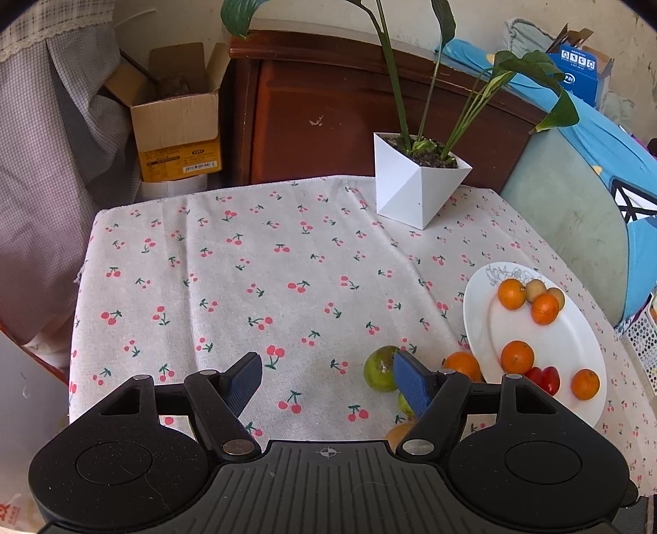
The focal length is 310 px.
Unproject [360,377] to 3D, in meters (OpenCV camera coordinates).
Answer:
(0.020, 0.063, 0.200)

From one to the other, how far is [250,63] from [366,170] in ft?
0.628

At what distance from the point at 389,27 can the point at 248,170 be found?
1.800 feet

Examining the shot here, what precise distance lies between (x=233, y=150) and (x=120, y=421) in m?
0.377

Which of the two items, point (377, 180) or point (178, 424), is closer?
point (178, 424)

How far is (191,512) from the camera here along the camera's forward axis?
39mm

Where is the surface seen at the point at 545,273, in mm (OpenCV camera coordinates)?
(279, -14, 328)

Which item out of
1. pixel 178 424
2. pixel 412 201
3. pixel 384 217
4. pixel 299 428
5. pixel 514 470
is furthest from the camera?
pixel 384 217

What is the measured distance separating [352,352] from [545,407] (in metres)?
0.154

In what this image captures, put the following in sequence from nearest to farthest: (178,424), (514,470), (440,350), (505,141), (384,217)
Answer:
(514,470)
(178,424)
(440,350)
(384,217)
(505,141)

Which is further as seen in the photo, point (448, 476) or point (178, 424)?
point (178, 424)

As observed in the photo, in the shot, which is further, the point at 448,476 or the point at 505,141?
the point at 505,141

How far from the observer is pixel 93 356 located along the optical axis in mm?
158

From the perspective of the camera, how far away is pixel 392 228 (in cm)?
32.2

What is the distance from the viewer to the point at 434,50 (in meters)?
0.558

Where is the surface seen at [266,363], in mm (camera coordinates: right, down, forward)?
(-41, 52, 192)

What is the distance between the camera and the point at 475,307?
248 millimetres

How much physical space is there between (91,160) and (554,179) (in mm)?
676

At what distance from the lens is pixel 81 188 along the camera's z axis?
0.861 feet

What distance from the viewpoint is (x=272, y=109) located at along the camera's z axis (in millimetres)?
259

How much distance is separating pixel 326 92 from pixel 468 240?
23.1 cm

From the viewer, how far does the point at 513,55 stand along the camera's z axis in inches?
9.80

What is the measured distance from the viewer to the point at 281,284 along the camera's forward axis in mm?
239
